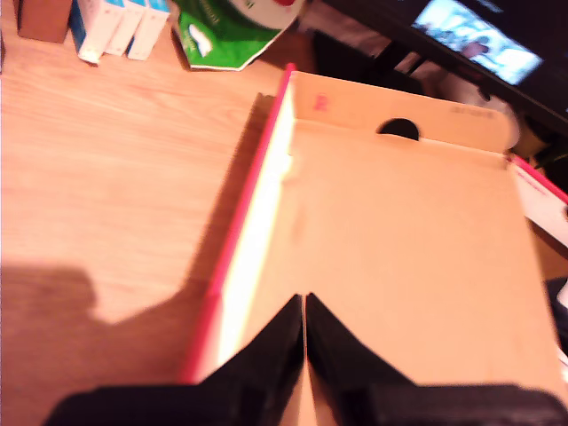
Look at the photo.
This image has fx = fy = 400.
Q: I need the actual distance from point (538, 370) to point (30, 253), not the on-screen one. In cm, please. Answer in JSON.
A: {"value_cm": 32.6}
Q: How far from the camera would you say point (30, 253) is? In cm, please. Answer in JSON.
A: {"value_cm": 23.6}
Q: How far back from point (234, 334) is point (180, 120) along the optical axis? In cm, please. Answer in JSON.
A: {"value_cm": 9.3}
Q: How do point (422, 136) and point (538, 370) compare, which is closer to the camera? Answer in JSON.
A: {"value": "point (538, 370)"}
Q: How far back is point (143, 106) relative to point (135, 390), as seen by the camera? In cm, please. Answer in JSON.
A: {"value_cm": 27.0}
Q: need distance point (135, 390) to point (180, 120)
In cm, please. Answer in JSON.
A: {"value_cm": 31.2}
